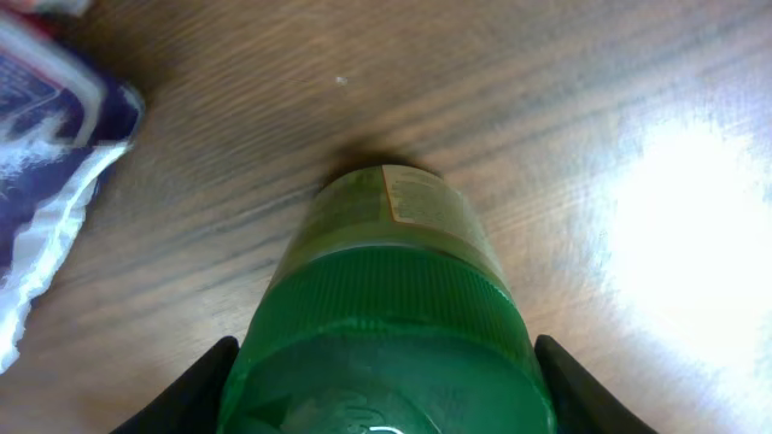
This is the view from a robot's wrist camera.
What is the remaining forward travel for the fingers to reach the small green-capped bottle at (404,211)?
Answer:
15 millimeters
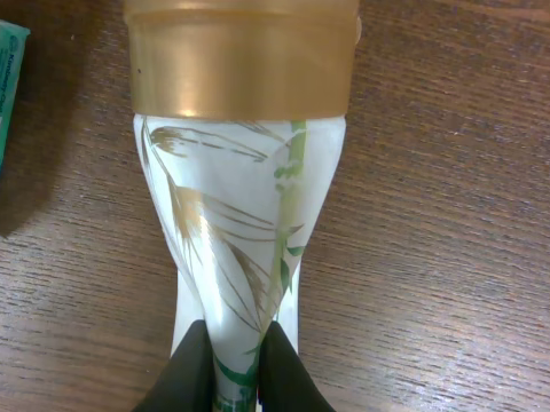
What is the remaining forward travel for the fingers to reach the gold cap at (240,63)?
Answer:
9 millimeters
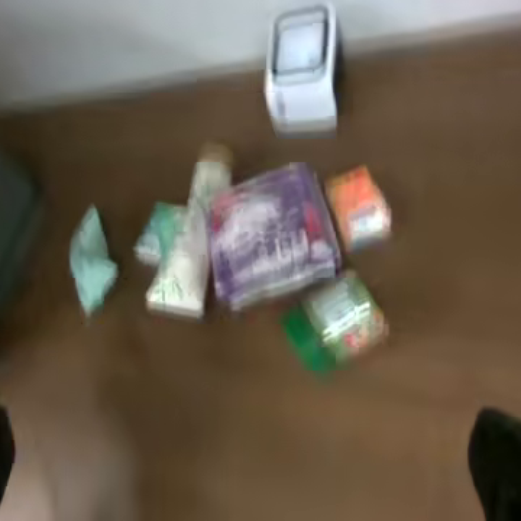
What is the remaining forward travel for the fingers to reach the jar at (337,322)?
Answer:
285 millimeters
